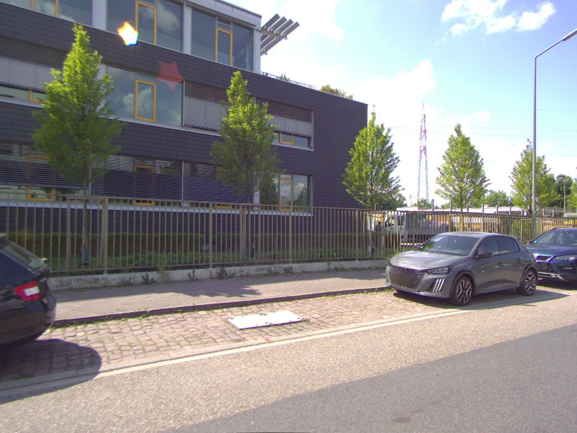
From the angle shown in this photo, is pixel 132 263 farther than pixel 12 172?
No

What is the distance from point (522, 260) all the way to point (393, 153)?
6.56m

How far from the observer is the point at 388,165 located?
1372 cm

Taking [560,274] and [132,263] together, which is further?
[560,274]

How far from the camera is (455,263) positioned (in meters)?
7.33

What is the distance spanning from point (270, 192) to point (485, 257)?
22553 mm

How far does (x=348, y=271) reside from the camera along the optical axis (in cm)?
1030

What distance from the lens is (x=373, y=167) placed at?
1341 centimetres

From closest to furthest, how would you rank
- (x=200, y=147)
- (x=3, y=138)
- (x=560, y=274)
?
(x=560, y=274) → (x=3, y=138) → (x=200, y=147)

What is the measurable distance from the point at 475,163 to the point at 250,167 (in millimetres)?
10112

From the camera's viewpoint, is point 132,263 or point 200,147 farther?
point 200,147

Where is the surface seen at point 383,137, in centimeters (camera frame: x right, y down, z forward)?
(357, -285, 1351)

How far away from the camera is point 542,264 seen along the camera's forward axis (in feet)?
32.7

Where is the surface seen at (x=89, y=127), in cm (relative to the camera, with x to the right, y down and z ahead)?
(-505, -216, 885)

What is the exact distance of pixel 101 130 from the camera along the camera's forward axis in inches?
357

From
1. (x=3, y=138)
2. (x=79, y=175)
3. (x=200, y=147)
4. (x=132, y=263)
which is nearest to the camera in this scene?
(x=132, y=263)

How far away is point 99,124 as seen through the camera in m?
9.24

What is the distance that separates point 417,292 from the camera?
27.1ft

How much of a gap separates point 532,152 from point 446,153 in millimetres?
5715

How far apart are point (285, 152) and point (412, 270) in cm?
1421

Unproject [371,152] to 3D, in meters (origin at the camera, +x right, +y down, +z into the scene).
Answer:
(3.28, -2.45, 14.29)

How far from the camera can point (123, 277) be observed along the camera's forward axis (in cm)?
783

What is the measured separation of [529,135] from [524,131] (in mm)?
452
